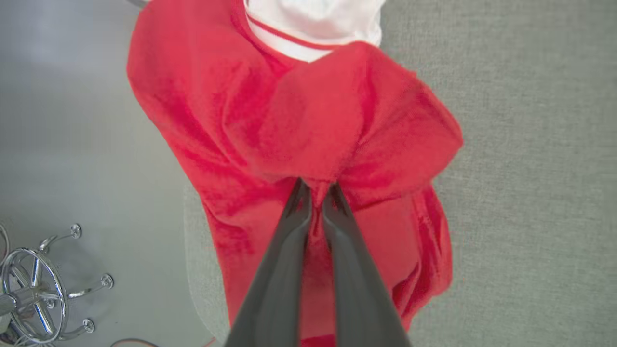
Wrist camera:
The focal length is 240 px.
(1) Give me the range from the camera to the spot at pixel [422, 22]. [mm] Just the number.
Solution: 139
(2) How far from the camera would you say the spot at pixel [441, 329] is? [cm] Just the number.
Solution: 15.5
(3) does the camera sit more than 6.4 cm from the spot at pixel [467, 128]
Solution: yep
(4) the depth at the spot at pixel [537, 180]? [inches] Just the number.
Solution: 5.2
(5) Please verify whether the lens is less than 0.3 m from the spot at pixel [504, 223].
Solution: yep
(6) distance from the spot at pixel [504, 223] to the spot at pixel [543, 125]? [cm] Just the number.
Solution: 6.1
